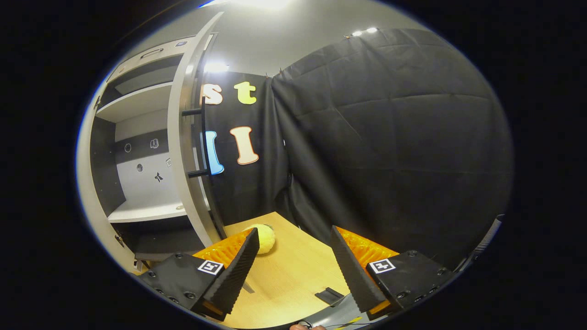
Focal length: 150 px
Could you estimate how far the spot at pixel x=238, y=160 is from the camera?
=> 93.9 centimeters
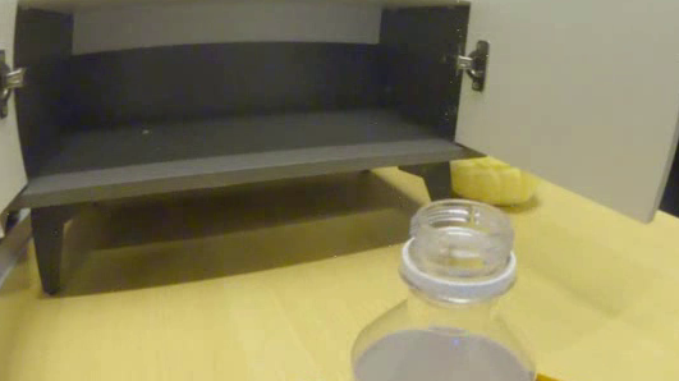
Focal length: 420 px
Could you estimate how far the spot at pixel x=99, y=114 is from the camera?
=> 54.2 centimeters
